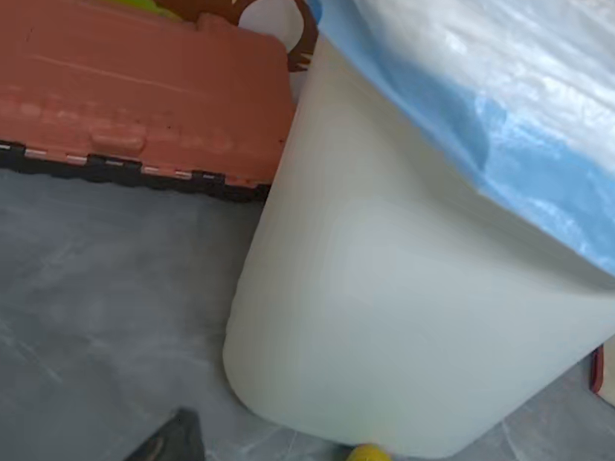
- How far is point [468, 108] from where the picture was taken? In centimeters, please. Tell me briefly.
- In camera coordinates, point [468, 108] has a depth of 12.7 centimeters.
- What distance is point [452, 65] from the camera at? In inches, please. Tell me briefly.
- Point [452, 65] lies at roughly 5.0 inches from the camera.
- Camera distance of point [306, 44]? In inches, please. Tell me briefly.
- The z-distance from the camera to point [306, 44] is 22.1 inches.
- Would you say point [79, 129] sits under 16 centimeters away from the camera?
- Nope.
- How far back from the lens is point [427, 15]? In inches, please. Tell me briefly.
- The depth of point [427, 15] is 4.9 inches.
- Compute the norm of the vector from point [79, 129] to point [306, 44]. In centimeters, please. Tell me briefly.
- The distance from point [79, 129] to point [306, 44] is 26.0 centimeters.
